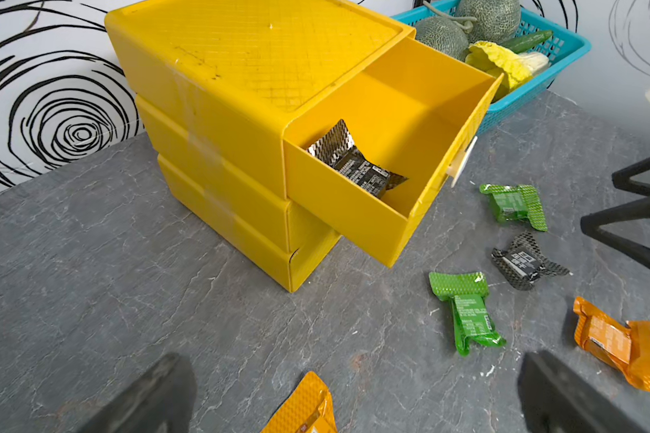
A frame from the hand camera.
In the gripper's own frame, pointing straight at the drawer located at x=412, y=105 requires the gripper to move down.
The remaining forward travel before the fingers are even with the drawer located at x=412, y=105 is 30.1 centimeters.
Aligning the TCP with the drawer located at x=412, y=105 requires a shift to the right.
